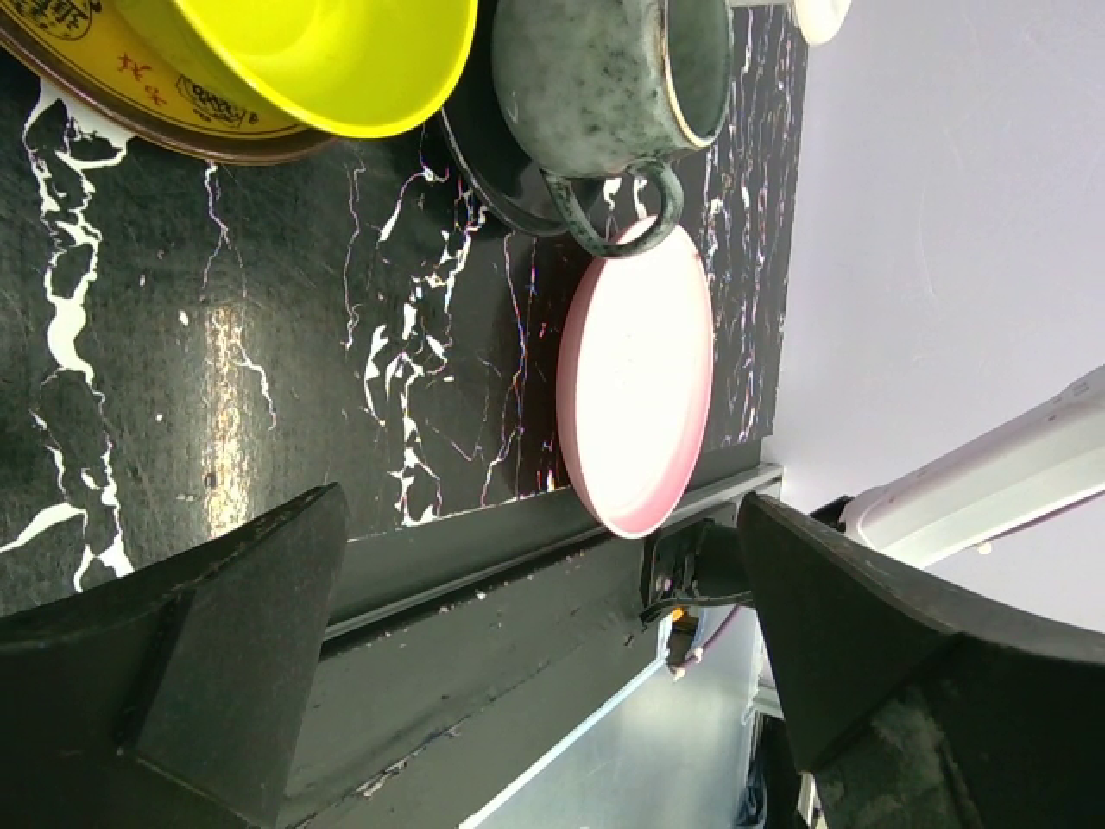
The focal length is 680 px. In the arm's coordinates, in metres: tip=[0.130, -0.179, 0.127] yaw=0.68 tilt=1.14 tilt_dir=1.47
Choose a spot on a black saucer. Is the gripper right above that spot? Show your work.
Black saucer: at (505, 177)
Where the gripper would land: (226, 443)
Gap right in the image ≈ 0.131 m
Gap up in the image ≈ 0.101 m
Image right, in the arm's axes = (cos(yaw), sin(yaw)) = (cos(0.68), sin(0.68)) = (0.778, 0.629)
Image up, in the arm's axes = (-sin(yaw), cos(yaw)) = (-0.629, 0.778)
Move = gap right * image right + gap up * image up = 0.131 * (0.778, 0.629) + 0.101 * (-0.629, 0.778) = (0.038, 0.161) m
Target = tip + move = (0.130, -0.179) + (0.038, 0.161) = (0.168, -0.018) m
Length of the move = sqrt(0.038^2 + 0.161^2) = 0.165 m
Lined up (within 0.02 m)? 0.165 >= 0.02, so no
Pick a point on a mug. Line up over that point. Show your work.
Mug: at (612, 87)
Where the gripper would land: (226, 443)
Gap right in the image ≈ 0.115 m
Gap up in the image ≈ 0.126 m
Image right, in the arm's axes = (cos(yaw), sin(yaw)) = (cos(0.68), sin(0.68)) = (0.778, 0.629)
Image up, in the arm's axes = (-sin(yaw), cos(yaw)) = (-0.629, 0.778)
Move = gap right * image right + gap up * image up = 0.115 * (0.778, 0.629) + 0.126 * (-0.629, 0.778) = (0.010, 0.170) m
Target = tip + move = (0.130, -0.179) + (0.010, 0.170) = (0.140, -0.009) m
Length of the move = sqrt(0.010^2 + 0.170^2) = 0.170 m
Already lined up (within 0.02 m)? 0.170 >= 0.02, so no
